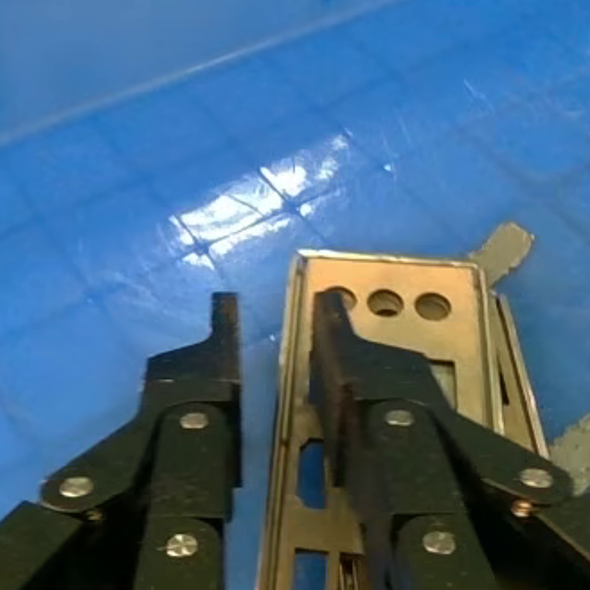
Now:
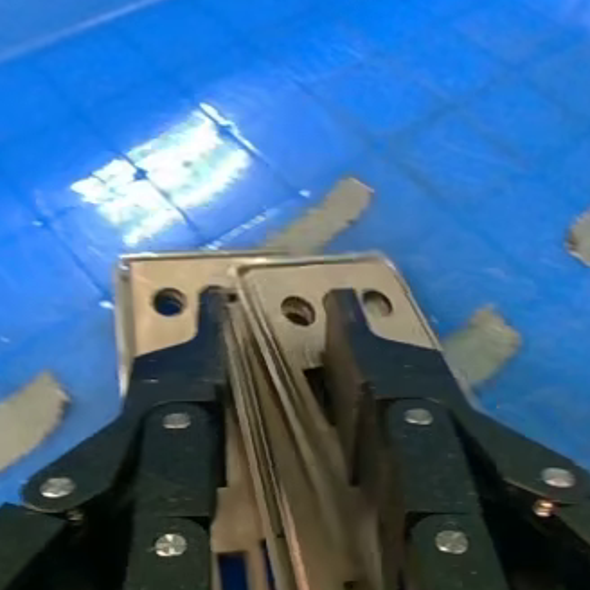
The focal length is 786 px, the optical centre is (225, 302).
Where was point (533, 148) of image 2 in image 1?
out of view
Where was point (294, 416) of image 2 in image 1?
hidden
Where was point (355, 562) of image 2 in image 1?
out of view
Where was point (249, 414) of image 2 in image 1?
hidden
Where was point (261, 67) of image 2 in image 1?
[414, 104]
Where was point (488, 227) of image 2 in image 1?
out of view
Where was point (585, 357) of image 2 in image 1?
out of view
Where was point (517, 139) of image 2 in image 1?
out of view
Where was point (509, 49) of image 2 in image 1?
out of view
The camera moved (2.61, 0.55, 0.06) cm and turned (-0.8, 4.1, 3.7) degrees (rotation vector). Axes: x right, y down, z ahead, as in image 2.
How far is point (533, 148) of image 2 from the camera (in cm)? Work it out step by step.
Match in image 1: out of view, so can't triangulate
Depth ≈ 23.2 cm
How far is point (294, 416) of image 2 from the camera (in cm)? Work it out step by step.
Match in image 1: hidden, so can't triangulate
Depth ≈ 16.2 cm
